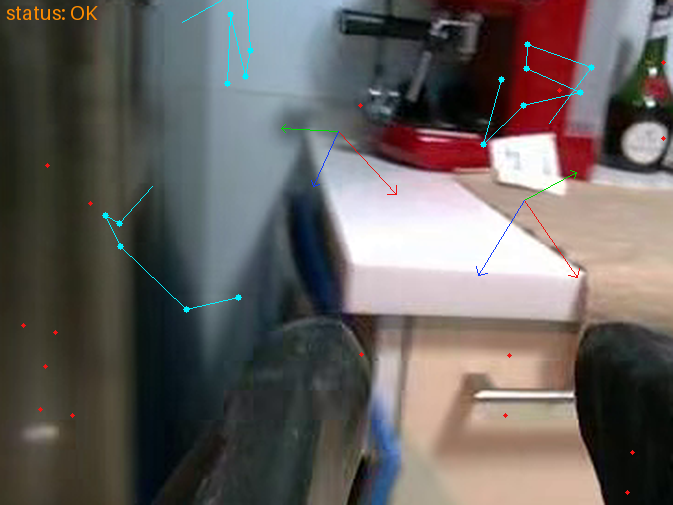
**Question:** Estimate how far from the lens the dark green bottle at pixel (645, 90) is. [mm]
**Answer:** Roughly 913mm from the viewpoint.

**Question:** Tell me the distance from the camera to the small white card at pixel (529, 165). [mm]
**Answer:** Somewhere near 807mm.

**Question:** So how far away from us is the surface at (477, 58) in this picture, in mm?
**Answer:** I'd say 873mm.

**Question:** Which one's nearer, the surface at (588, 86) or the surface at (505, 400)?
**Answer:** Should be the surface at (505, 400).

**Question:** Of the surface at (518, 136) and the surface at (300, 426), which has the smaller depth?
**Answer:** Pretty sure it's the surface at (300, 426).

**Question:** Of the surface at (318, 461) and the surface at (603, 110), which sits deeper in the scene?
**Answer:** The surface at (603, 110) lies farther out.

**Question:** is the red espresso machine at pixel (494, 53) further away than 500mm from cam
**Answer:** yes

